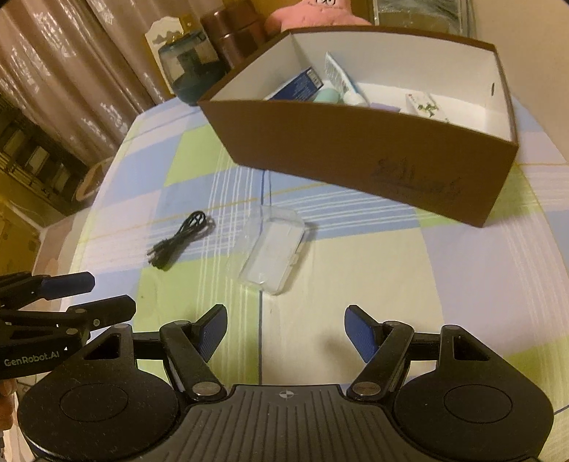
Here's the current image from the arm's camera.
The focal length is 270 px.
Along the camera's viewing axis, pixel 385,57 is 35.1 centimeters out.
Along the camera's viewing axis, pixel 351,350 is 21.9 centimeters out.
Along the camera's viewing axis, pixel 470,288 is 21.1 centimeters out.
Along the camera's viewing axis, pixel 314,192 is 32.4 centimeters out.
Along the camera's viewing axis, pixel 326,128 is 24.3 centimeters out.
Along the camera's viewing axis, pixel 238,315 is 26.9 centimeters out.
